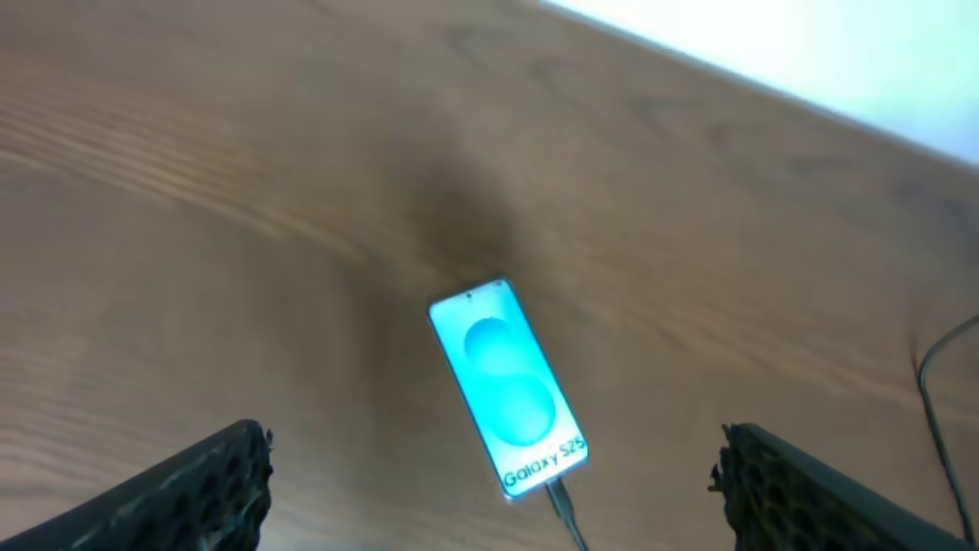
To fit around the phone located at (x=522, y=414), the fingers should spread 7 centimetres.
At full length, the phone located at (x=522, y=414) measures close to 14 centimetres.
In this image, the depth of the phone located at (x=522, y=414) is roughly 35 centimetres.
